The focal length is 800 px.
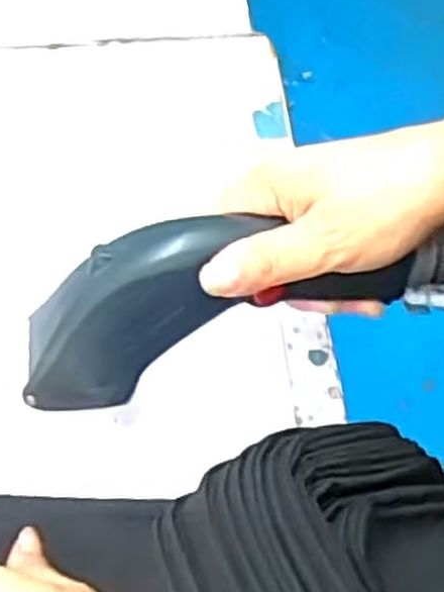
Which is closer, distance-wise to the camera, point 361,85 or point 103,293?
point 103,293

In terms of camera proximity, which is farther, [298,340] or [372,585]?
[298,340]

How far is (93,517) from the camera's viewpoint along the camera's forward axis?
1.319 feet

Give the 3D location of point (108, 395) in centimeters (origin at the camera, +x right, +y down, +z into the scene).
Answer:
(-5.3, 4.6, 38.0)

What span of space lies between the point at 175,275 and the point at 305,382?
0.125 metres

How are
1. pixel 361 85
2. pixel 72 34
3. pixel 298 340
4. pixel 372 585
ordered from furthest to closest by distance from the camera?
pixel 361 85
pixel 72 34
pixel 298 340
pixel 372 585

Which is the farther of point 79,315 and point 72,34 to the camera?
point 72,34

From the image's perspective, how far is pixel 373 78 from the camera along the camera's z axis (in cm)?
187.8

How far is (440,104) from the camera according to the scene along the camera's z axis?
2049mm

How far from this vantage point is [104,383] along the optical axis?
37.5cm

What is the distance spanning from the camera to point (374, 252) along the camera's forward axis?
0.347 m

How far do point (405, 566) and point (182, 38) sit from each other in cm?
37.9

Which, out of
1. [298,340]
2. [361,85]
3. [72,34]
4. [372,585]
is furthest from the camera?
[361,85]

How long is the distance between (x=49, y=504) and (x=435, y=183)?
23.7 cm

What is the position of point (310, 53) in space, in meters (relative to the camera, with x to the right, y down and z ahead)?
(0.202, -0.552, 1.790)

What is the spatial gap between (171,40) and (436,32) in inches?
68.03

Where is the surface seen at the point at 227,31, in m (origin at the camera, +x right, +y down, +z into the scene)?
(0.005, -0.194, 0.573)

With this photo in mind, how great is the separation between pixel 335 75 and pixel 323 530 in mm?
1586

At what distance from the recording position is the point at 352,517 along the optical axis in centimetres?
36.0

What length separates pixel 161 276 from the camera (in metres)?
0.354

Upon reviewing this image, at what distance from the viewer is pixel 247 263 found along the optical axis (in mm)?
343

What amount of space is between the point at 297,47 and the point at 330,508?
1560mm

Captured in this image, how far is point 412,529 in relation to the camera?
1.211 ft
